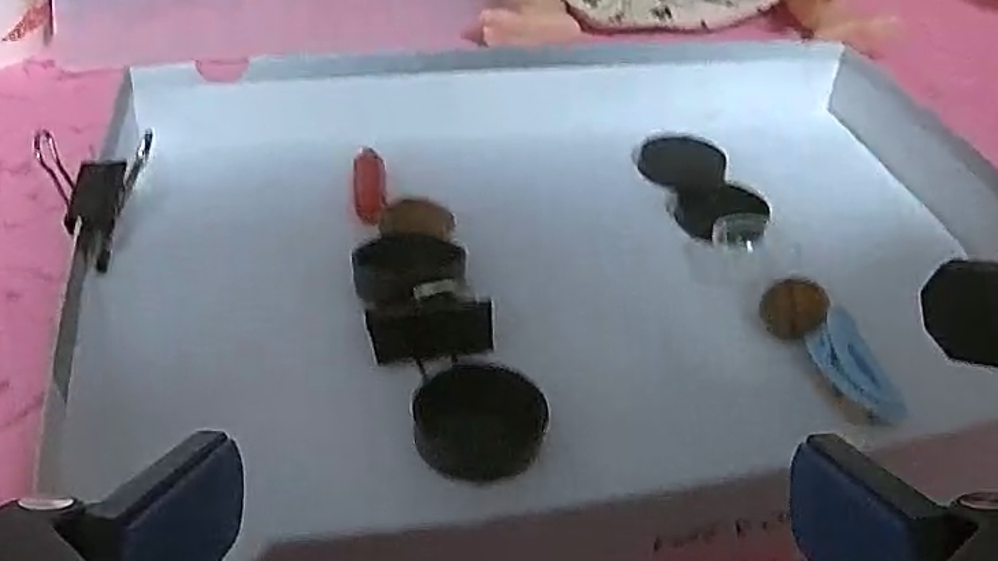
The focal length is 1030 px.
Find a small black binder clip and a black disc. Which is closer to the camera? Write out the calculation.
Small black binder clip: pixel (91, 193), depth ~ 28.6 cm
Black disc: pixel (676, 162), depth ~ 38.4 cm
Compare the depths: 28.6 < 38.4
Answer: small black binder clip
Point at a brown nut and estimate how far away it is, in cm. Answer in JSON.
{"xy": [790, 309], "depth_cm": 29.7}
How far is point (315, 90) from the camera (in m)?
0.383
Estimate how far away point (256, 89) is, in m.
0.377
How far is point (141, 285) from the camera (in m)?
0.299
